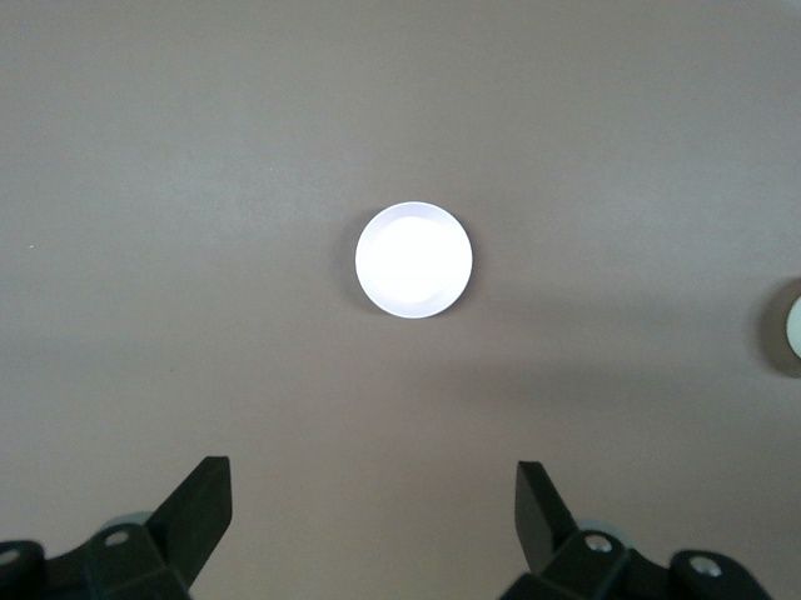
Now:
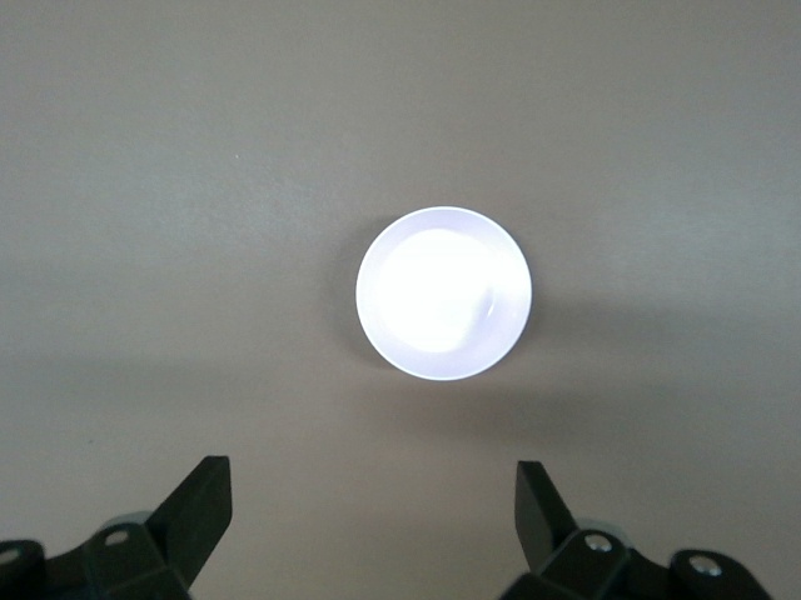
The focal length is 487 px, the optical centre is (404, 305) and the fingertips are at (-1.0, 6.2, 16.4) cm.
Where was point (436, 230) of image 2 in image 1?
[411, 217]
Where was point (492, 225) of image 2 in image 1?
[449, 216]
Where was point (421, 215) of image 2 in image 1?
[399, 207]
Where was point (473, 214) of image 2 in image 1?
[435, 208]
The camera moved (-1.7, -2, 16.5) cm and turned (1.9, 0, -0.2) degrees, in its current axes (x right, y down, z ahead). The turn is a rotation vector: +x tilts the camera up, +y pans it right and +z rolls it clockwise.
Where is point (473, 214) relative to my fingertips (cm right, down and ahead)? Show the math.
In image 1: (435, 208)
Lens distortion: small
Without the rotation = (435, 208) rotated by (-1.9, 0, 0.2) degrees = (435, 225)
Shift in x = 435 - 473 = -38 px
Pixels from centre = 435 - 404 = 31 px
Depth = (focal length · move right - pixels from centre · move ahead) / shift = (487 · (-1.7) - 31 · 16.5) / (-38) = (-827.9 - 511.5) / (-38) = -1339.4 / (-38) = 35.2 cm
Right of the camera = (x - centre x) · depth / focal length = (473 - 404) · 35.2 / 487 = 5.0 cm
Down from the camera = (y - centre y) · depth / focal length = (214 - 305) · 35.2 / 487 = -6.6 cm
Offset = (right, down, depth) - fingertips = (5.0, -6.6, 35.2) - (-1.0, 6.2, 16.4) = (6.0, -12.8, 18.8) cm
Between the fingers? no
